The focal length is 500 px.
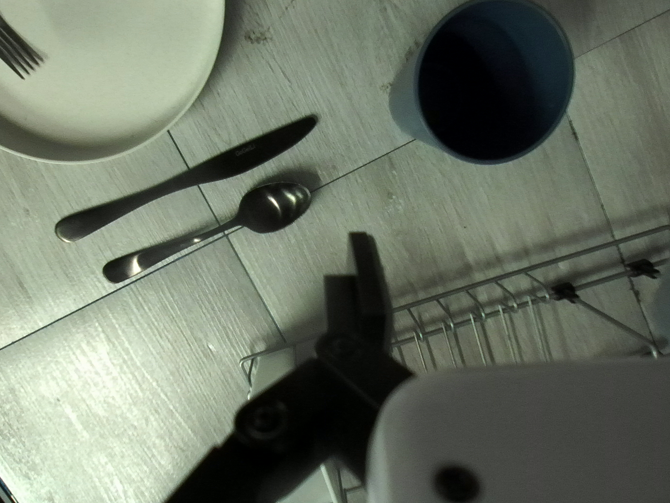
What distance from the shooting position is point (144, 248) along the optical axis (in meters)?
0.432

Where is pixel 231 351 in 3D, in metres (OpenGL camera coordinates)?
(-0.096, -0.092, -0.457)

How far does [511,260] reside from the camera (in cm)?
45.7

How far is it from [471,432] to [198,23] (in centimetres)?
40.3

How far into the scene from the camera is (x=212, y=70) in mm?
405

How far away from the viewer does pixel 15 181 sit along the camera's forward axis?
1.353 feet

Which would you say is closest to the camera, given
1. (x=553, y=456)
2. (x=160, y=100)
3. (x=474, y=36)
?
(x=553, y=456)

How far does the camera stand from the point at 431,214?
0.443 meters

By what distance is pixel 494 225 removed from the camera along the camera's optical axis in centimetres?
44.9

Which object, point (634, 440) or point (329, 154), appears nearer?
point (634, 440)

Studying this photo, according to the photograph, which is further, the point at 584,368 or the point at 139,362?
the point at 139,362

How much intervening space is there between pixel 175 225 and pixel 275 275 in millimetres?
96

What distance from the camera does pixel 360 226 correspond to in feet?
1.446

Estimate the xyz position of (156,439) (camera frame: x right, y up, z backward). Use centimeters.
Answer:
(-17.0, -17.9, -47.2)

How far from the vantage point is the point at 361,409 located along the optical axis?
100 millimetres

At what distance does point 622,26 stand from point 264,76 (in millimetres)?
297

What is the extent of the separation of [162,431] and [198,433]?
3.4cm

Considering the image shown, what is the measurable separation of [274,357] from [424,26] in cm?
30.2

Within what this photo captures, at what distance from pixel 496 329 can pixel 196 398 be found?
11.26 inches

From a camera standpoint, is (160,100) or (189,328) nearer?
(160,100)

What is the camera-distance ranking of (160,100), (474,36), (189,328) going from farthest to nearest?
1. (189,328)
2. (160,100)
3. (474,36)

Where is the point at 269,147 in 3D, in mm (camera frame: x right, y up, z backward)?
(-55, 87, -419)

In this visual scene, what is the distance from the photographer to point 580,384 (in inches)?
3.22
